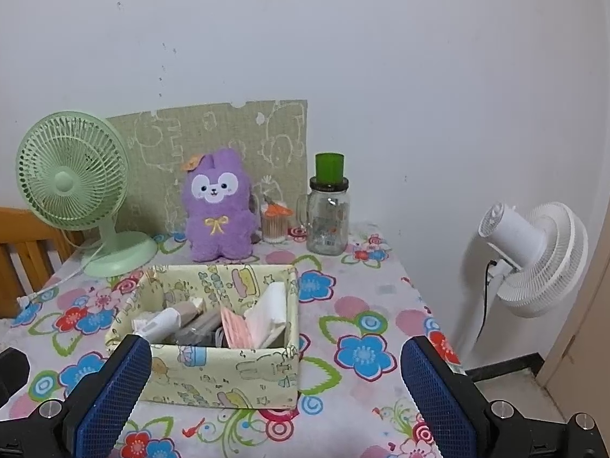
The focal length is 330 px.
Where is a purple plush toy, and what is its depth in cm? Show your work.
Location: (216, 190)
Edges: (186, 209), (248, 201)
Size in pixels = √((248 - 186)² + (209 - 201)²) = 63 px
Real size ≈ 12.1 cm
Distance = focal length · real size / size in pixels = 330 · 12.1 / 63 = 63.4 cm
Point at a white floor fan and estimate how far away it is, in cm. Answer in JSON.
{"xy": [542, 249], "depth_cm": 55.7}
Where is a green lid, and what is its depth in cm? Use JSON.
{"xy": [330, 163], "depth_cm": 55.5}
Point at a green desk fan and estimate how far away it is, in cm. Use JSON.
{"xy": [72, 161], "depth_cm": 44.0}
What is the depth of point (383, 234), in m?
0.76
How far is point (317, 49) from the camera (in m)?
0.57
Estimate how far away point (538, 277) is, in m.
0.54
